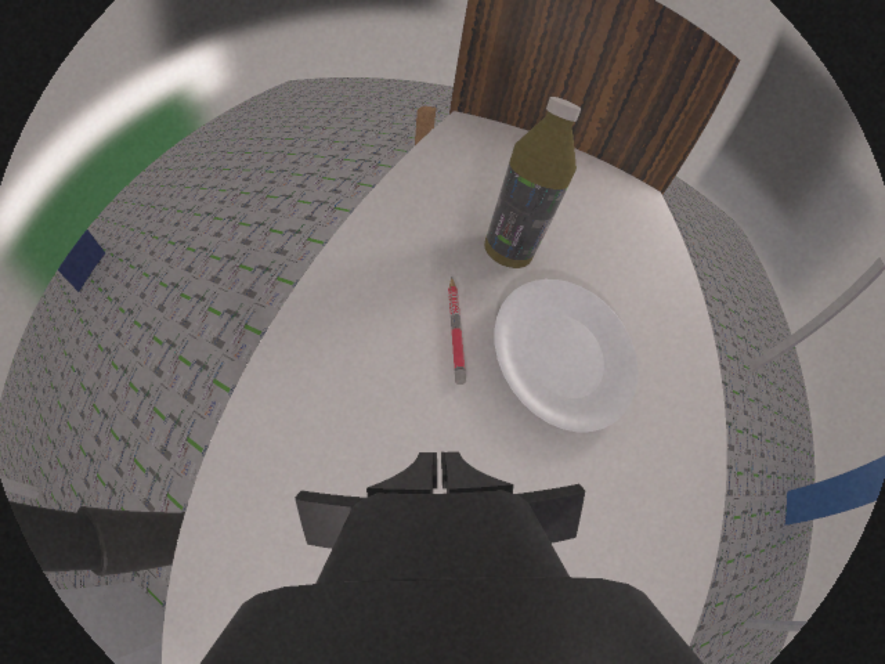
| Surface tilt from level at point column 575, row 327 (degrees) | 2 |
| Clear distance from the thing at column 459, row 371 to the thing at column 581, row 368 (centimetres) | 3.1 |
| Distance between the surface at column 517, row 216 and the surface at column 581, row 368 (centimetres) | 17.5 |
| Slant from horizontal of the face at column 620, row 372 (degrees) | 26 |
